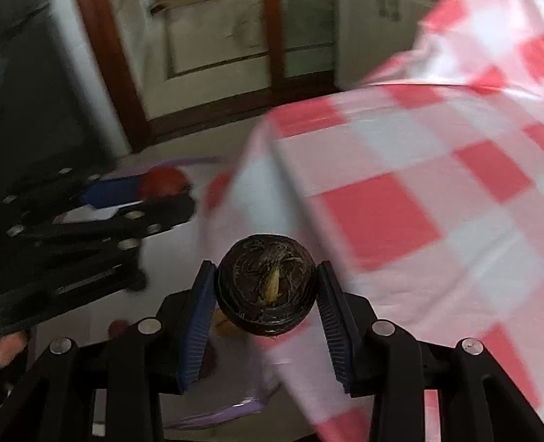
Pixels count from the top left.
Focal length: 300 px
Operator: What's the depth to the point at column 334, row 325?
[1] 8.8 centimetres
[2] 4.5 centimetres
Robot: 1
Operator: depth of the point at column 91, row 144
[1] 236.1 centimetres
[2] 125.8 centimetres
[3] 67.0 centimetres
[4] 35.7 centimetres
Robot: 2
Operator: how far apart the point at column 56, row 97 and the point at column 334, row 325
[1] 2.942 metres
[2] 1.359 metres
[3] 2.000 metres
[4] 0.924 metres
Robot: 2
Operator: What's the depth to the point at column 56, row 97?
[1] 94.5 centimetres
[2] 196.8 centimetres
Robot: 1
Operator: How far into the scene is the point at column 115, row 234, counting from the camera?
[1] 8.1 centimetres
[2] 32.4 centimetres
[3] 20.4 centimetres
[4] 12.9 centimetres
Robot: 4
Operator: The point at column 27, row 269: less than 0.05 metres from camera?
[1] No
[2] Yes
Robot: 1
